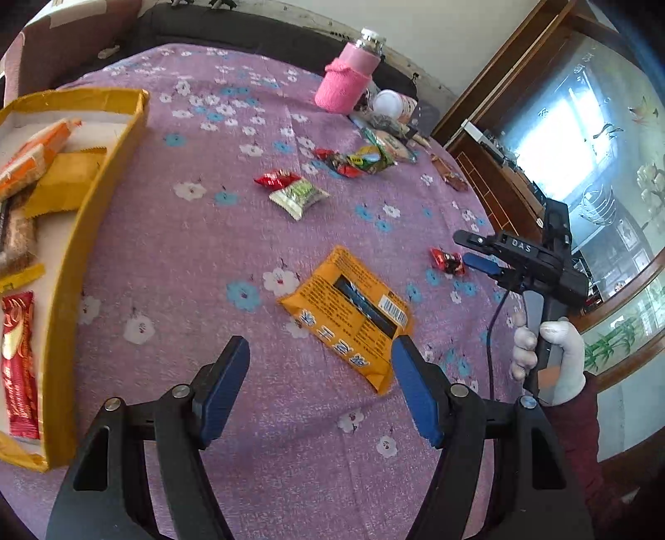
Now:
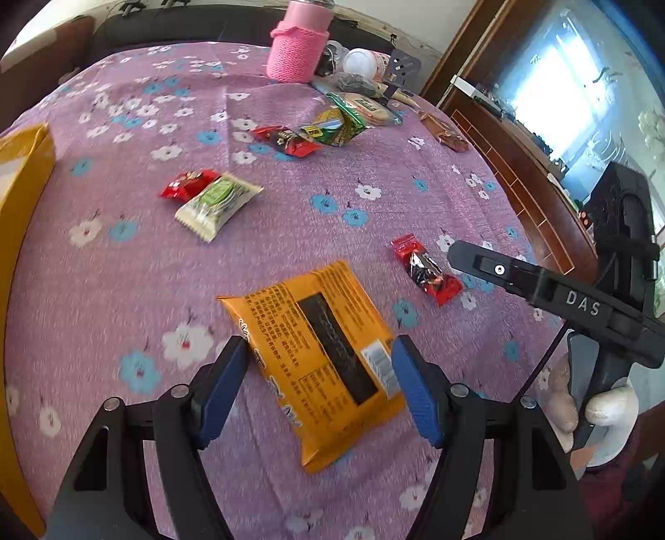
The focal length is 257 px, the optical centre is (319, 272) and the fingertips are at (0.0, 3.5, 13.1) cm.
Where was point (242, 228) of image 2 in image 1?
[313, 217]
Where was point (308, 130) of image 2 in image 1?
[352, 158]
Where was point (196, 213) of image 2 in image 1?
[287, 199]
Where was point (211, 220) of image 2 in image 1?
[299, 206]
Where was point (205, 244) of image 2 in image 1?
[292, 221]
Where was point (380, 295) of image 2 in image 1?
[398, 278]
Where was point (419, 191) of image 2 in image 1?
[426, 217]
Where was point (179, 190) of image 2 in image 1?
[276, 181]
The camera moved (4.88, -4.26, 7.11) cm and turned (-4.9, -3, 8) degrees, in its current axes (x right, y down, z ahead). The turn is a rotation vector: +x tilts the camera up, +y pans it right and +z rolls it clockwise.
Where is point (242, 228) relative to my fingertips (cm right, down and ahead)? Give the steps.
Same point in image 1: (313, 217)
Lens distortion: small
With the camera's turn undone = (313, 217) rotated by (4.9, 3, -8) degrees = (317, 194)
Shift in x = 317 - 242 = 75 px
Pixels from centre = 317 - 319 = -2 px
Depth = (focal length · move right - pixels from centre · move ahead) / shift = (257 · 4.88 - (-2) · 7.11) / 75 = (1254.16 - (-14.22)) / 75 = 1268.38 / 75 = 16.9 cm
Right of the camera ≈ -5.3 cm
Down from the camera ≈ -3.0 cm
From the fingertips = (right, down, depth) - fingertips = (-5.3, -3.0, 16.9) - (0.0, 3.5, 13.1) = (-5.3, -6.5, 3.8) cm
Between the fingers? no
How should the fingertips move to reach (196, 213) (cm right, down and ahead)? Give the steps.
Same point in image 1: (287, 199)
Lens distortion: too large to triangulate
Estimated depth ≈ 14.1 cm
Right of the camera ≈ -7.5 cm
Down from the camera ≈ -3.6 cm
From the fingertips = (right, down, depth) - fingertips = (-7.5, -3.6, 14.1) - (0.0, 3.5, 13.1) = (-7.5, -7.1, 1.0) cm
Between the fingers? no
